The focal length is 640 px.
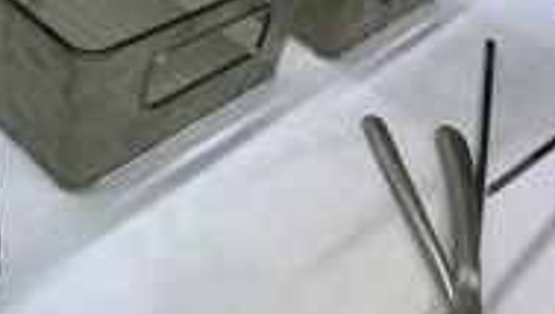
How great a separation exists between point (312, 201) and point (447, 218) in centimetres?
6.9

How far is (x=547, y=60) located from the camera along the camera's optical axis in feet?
1.52

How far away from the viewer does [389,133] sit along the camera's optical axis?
0.35 meters

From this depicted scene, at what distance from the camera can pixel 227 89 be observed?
1.065ft

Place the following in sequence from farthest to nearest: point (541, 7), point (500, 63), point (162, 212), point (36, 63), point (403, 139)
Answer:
point (541, 7), point (500, 63), point (403, 139), point (162, 212), point (36, 63)

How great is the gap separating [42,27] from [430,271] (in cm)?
19.5

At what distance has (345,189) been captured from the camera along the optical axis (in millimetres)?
318

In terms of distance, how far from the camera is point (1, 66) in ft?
0.85

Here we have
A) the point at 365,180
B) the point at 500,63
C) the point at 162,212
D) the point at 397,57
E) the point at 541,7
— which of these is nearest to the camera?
the point at 162,212

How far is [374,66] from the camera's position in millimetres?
402

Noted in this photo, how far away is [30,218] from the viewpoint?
0.847 ft

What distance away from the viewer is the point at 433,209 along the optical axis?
1.063 ft

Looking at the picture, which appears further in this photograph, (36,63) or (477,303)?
(477,303)

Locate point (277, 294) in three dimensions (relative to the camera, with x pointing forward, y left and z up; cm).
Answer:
(26.6, 0.1, -5.5)

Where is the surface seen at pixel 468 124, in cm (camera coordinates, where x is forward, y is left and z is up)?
(38.3, -11.2, 2.0)

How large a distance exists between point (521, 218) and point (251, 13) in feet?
0.57

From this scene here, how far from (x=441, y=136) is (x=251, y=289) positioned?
0.514 ft

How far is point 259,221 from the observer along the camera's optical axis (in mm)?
290

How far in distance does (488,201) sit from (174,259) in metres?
0.17

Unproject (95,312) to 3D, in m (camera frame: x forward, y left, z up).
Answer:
(0.238, 0.068, -0.057)

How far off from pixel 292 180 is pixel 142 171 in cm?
7.2

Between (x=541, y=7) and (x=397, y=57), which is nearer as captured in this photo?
(x=397, y=57)

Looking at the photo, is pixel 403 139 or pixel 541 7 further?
pixel 541 7
